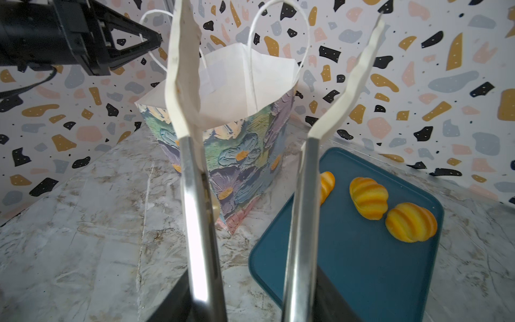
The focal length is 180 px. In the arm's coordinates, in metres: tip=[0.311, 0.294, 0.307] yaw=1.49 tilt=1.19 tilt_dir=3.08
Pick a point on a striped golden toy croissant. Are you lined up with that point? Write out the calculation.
Striped golden toy croissant: pixel (369, 193)
Where the gripper would land if lowered vertically: (260, 309)
Error right in the image ≈ 0.232 m
Error up in the image ≈ 0.170 m
Image right, in the arm's axes = (cos(yaw), sin(yaw)) = (cos(1.49), sin(1.49)) = (0.081, 0.997)
Image up, in the arm's axes = (-sin(yaw), cos(yaw)) = (-0.997, 0.081)
Move = error right * image right + error up * image up = 0.232 * (0.081, 0.997) + 0.170 * (-0.997, 0.081) = (-0.151, 0.245) m
New position = tip + move = (0.311, 0.294) + (-0.151, 0.245) = (0.160, 0.539) m
Distance to move = sqrt((-0.151)^2 + 0.245^2) = 0.288 m
Lined up (within 0.02 m)? 0.288 >= 0.02, so no
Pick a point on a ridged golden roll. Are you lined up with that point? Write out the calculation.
Ridged golden roll: pixel (412, 225)
Where the gripper would land if lowered vertically: (260, 309)
Error right in the image ≈ 0.289 m
Error up in the image ≈ 0.110 m
Image right, in the arm's axes = (cos(yaw), sin(yaw)) = (cos(1.49), sin(1.49)) = (0.081, 0.997)
Image up, in the arm's axes = (-sin(yaw), cos(yaw)) = (-0.997, 0.081)
Move = error right * image right + error up * image up = 0.289 * (0.081, 0.997) + 0.110 * (-0.997, 0.081) = (-0.086, 0.297) m
New position = tip + move = (0.311, 0.294) + (-0.086, 0.297) = (0.225, 0.591) m
Distance to move = sqrt((-0.086)^2 + 0.297^2) = 0.309 m
Lined up (within 0.02 m)? 0.309 >= 0.02, so no
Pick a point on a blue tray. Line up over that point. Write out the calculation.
Blue tray: pixel (378, 270)
Where the gripper would land if lowered vertically: (260, 309)
Error right in the image ≈ 0.219 m
Error up in the image ≈ 0.050 m
Image right, in the arm's axes = (cos(yaw), sin(yaw)) = (cos(1.49), sin(1.49)) = (0.081, 0.997)
Image up, in the arm's axes = (-sin(yaw), cos(yaw)) = (-0.997, 0.081)
Move = error right * image right + error up * image up = 0.219 * (0.081, 0.997) + 0.050 * (-0.997, 0.081) = (-0.032, 0.222) m
New position = tip + move = (0.311, 0.294) + (-0.032, 0.222) = (0.279, 0.516) m
Distance to move = sqrt((-0.032)^2 + 0.222^2) = 0.224 m
Lined up before moving (within 0.02 m)? 0.224 >= 0.02, so no
